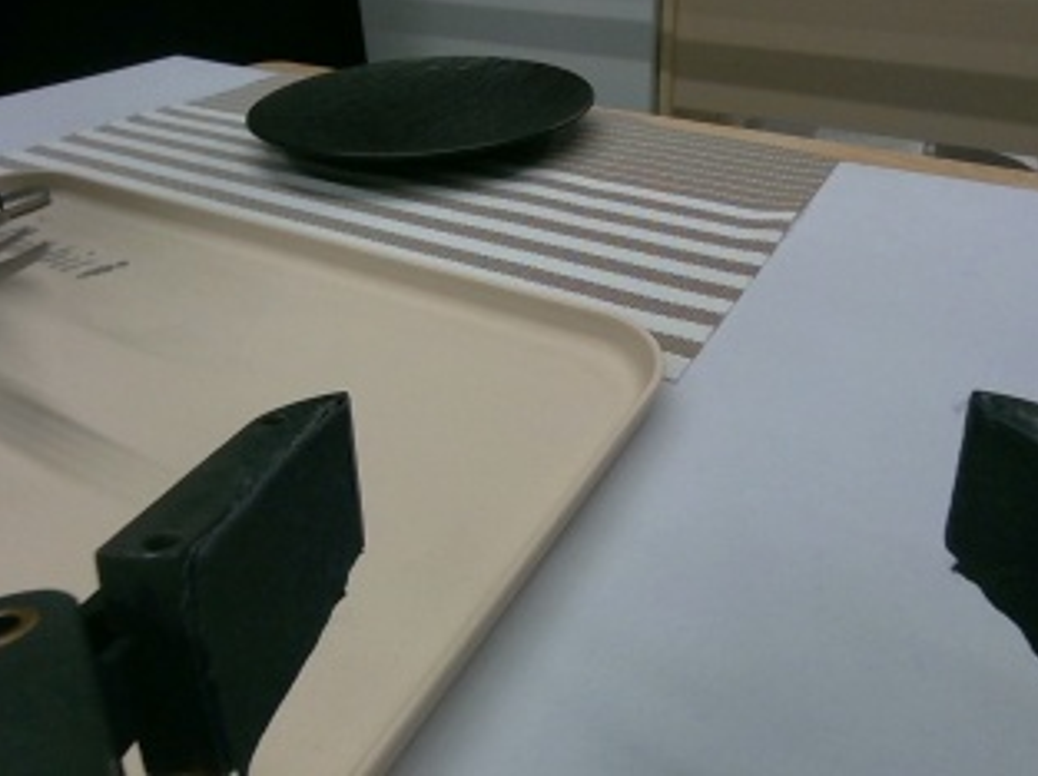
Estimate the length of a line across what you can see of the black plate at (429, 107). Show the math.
True size ≈ 20.2 cm
Edges: (247, 122), (591, 97)
Apparent size = √((591 − 247)² + (122 − 97)²) = 345 px
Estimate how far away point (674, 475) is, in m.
0.209
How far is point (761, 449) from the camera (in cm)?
21.8
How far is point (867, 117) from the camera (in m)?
1.362
